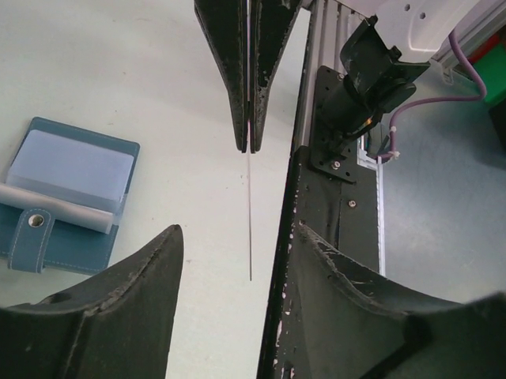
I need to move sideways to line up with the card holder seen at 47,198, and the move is 0.148 m to the left.
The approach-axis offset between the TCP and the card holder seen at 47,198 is 0.080 m.
